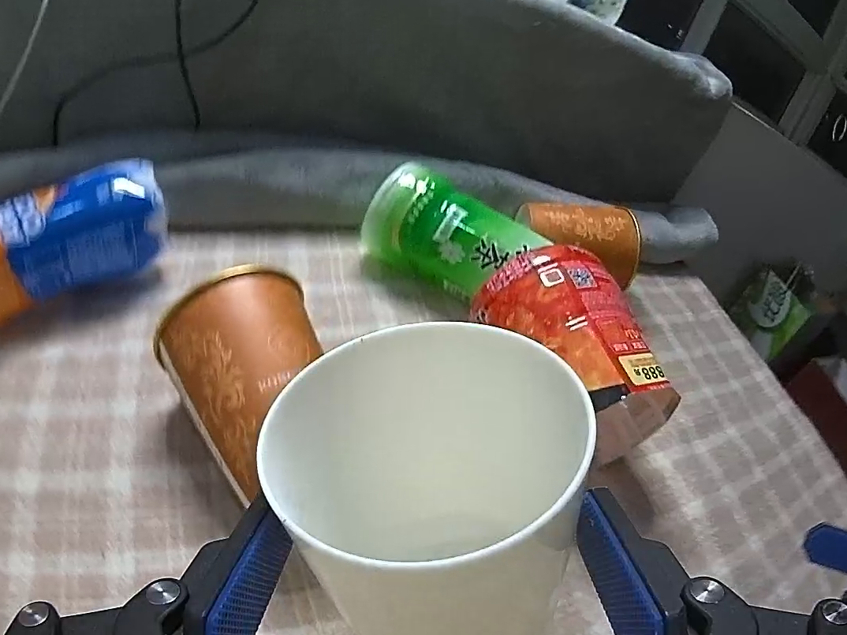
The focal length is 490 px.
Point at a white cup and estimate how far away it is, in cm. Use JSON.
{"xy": [425, 460], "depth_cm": 14.7}
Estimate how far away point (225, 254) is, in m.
0.286
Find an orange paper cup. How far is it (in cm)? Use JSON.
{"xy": [232, 342], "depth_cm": 16.6}
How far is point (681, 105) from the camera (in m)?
0.382
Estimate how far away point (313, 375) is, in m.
0.121
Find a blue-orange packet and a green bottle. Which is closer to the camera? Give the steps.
Blue-orange packet: pixel (100, 225), depth ≈ 20.0 cm
Green bottle: pixel (420, 225), depth ≈ 28.0 cm
Depths: 20.0 < 28.0
Closer: blue-orange packet
